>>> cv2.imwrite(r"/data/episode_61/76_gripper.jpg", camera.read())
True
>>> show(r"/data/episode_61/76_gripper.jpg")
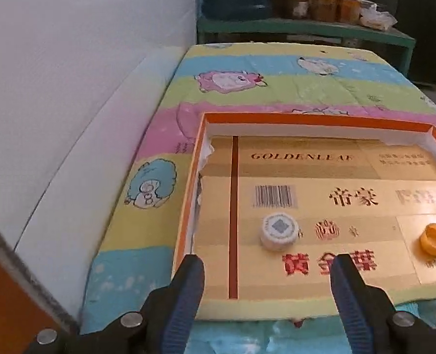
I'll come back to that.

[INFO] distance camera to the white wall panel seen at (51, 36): 172 millimetres
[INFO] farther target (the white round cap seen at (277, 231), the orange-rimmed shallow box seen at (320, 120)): the orange-rimmed shallow box
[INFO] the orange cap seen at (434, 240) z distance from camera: 210 millimetres
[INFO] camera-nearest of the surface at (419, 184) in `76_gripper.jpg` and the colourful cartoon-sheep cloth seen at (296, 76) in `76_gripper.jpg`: the surface at (419, 184) in `76_gripper.jpg`
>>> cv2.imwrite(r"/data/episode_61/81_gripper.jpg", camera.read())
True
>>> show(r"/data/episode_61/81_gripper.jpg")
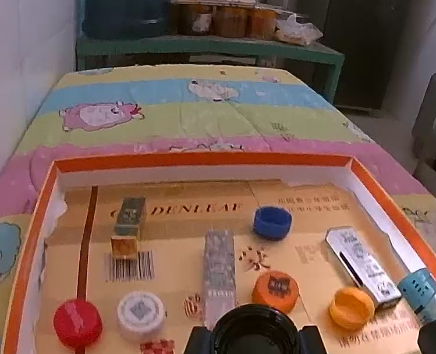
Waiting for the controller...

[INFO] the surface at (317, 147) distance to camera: 451 millimetres
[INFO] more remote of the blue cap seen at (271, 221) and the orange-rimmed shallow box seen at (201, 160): the orange-rimmed shallow box
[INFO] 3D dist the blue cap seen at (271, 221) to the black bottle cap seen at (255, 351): 172 millimetres
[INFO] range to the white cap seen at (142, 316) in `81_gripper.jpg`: 193 millimetres
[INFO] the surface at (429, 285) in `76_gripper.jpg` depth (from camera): 154 millimetres
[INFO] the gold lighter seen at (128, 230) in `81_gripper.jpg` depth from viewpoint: 238 millimetres
